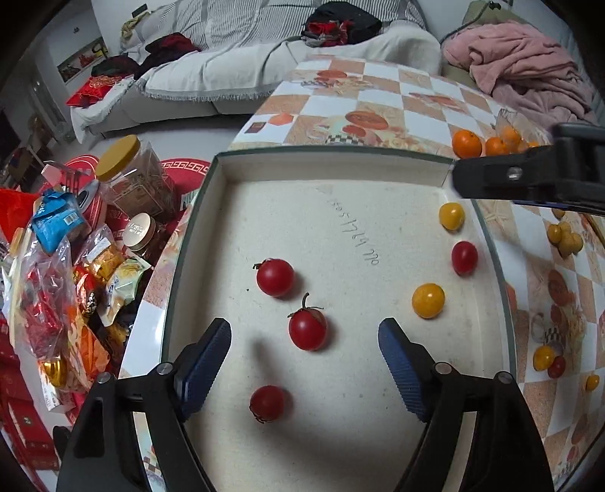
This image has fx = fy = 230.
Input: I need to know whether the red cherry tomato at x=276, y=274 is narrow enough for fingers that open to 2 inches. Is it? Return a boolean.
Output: True
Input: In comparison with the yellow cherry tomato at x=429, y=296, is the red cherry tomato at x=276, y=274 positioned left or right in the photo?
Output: Left
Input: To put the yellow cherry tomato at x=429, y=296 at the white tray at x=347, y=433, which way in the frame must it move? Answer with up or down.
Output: Down
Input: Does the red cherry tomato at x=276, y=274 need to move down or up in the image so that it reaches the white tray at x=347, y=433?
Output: Down
